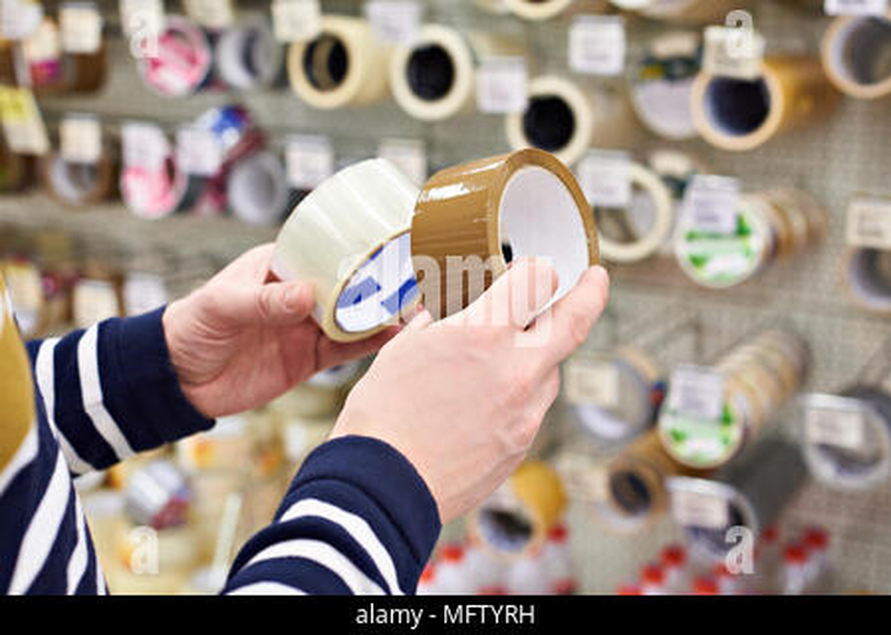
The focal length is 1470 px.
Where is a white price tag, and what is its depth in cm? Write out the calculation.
Pixel: (836, 425)
Opposite edges: (804, 421), (862, 429)
Apparent span = √((862 - 804)² + (429 - 421)²) = 59 px
Physical span ≈ 4.3 cm
Depth = focal length × physical span / apparent span = 1470 × 4.3 / 59 = 107.1 cm
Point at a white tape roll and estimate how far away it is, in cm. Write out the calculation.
Pixel: (354, 249)
Opposite edges: (344, 340), (364, 161)
Apparent span = √((364 - 344)² + (340 - 161)²) = 180 px
Physical span ≈ 9.8 cm
Depth = focal length × physical span / apparent span = 1470 × 9.8 / 180 = 80.0 cm
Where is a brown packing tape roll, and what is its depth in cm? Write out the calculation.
Pixel: (497, 223)
Opposite edges: (411, 254), (584, 197)
Apparent span = √((584 - 411)² + (254 - 197)²) = 182 px
Physical span ≈ 8.7 cm
Depth = focal length × physical span / apparent span = 1470 × 8.7 / 182 = 70.3 cm
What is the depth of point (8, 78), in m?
1.558
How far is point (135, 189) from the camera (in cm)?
148.6
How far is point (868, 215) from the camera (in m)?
1.078
